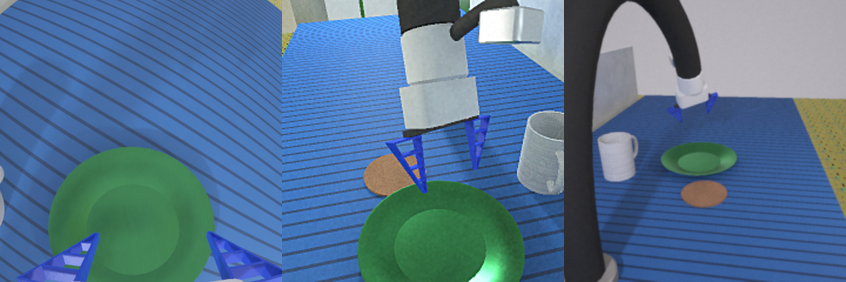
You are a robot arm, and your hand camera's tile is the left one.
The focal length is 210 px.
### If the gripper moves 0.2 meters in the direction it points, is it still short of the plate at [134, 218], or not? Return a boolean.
false

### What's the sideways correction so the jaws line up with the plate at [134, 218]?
left: 22 millimeters

